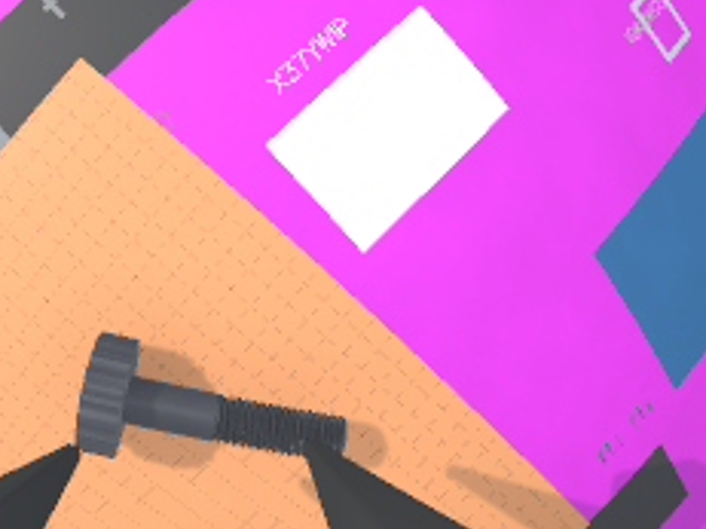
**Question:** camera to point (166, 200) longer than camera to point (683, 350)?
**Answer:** no

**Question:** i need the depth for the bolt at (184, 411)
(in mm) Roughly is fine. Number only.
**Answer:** 210

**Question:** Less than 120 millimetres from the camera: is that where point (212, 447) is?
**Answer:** no

